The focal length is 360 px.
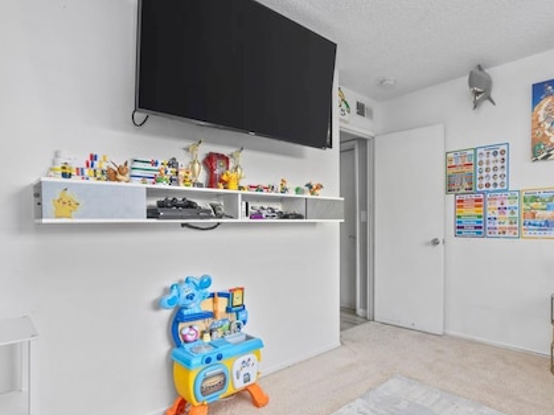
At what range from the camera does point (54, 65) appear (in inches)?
74.6

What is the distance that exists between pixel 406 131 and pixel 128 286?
2738 millimetres

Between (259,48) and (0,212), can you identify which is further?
(259,48)

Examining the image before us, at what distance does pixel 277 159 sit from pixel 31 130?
1.36 meters

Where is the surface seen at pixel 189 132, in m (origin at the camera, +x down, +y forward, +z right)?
(-0.43, 2.26, -0.49)

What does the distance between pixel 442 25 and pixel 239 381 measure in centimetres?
257

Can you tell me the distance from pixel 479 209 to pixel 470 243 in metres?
0.32

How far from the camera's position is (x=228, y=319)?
2232mm

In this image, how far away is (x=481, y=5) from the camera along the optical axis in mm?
2083

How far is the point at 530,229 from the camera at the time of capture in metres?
2.61

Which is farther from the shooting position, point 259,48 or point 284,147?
point 284,147

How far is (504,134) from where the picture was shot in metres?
2.80

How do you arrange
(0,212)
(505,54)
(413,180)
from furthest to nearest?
(413,180), (505,54), (0,212)

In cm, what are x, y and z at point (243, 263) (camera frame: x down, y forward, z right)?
(37, 245, -20)

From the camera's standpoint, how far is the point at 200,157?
228cm

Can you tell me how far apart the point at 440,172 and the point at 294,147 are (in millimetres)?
1442

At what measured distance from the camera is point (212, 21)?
198 cm

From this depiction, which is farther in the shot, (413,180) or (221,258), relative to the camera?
(413,180)

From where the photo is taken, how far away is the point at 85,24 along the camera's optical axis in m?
1.97

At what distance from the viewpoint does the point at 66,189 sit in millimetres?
1680

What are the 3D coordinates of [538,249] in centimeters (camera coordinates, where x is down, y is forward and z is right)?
(33, 256, 206)

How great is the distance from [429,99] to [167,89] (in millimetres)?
2525

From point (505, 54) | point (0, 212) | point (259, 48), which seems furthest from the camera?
point (505, 54)
